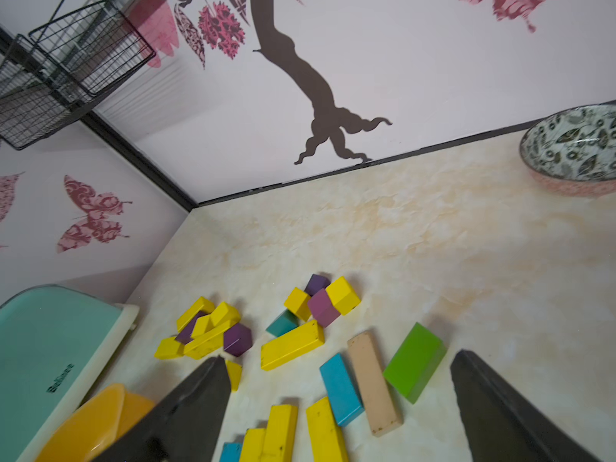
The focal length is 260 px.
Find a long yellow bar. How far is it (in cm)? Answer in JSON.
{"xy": [292, 343], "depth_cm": 34.3}
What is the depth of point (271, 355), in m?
0.35
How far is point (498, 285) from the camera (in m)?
0.29
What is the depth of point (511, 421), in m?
0.07
